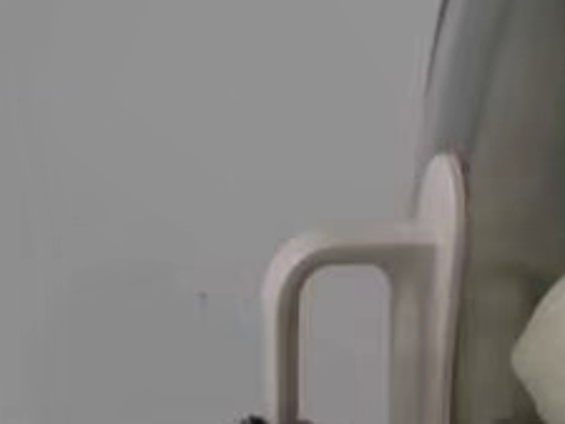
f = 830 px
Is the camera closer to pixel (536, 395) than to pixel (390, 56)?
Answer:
yes
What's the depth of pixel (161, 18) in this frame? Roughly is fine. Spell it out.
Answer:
fifty-four centimetres
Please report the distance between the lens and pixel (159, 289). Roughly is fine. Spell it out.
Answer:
fifty-six centimetres
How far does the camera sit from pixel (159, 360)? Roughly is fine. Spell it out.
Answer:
fifty-six centimetres
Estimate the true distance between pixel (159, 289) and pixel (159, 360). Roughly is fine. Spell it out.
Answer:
five centimetres
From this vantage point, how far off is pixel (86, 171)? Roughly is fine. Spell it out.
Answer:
fifty-four centimetres
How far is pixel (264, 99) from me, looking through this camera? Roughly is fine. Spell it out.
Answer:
fifty-five centimetres
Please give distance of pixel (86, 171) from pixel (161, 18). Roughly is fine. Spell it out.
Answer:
eleven centimetres
